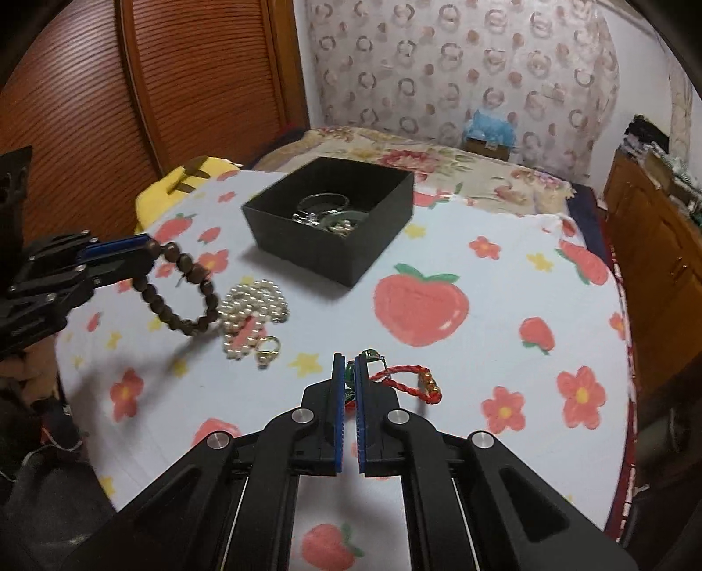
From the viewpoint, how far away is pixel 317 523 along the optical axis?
119mm

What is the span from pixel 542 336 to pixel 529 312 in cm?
2.6

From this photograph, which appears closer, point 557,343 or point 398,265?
point 557,343

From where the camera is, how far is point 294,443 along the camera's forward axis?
0.226 feet

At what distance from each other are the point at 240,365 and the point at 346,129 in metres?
1.45

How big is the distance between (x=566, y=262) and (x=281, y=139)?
52.18 inches

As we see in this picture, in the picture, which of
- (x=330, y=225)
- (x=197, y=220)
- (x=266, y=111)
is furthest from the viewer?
(x=266, y=111)

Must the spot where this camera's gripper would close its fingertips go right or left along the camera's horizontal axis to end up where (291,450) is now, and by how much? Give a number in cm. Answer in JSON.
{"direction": "left", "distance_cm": 1.7}

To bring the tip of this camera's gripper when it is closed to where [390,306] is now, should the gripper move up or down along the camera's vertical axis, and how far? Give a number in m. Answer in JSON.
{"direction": "up", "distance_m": 0.028}

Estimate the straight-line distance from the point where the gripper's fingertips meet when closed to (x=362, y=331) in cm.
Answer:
7.8

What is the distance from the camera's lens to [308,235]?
21.2 centimetres

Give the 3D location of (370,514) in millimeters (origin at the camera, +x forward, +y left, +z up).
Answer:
(121, -12, -128)

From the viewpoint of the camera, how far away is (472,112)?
146.0cm

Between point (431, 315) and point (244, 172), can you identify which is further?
point (244, 172)

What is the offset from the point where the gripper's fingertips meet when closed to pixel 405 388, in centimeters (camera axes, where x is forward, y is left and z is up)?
(4.0, -3.6, -2.5)

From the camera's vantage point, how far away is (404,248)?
261 millimetres

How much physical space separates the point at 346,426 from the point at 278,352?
0.08m

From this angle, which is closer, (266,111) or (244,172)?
(244,172)

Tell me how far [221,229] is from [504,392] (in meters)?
0.36

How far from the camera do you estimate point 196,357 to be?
202 mm

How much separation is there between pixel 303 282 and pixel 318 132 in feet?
4.34

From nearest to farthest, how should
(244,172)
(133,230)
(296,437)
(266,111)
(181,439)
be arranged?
(296,437) < (181,439) < (244,172) < (133,230) < (266,111)

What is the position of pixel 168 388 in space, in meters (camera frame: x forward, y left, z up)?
(0.184, 0.155, -0.079)

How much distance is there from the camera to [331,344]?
0.659ft

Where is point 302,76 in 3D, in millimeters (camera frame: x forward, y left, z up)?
(1684, 402, 1837)

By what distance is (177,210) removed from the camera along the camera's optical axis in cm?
39.7

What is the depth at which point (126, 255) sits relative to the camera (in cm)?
11.7
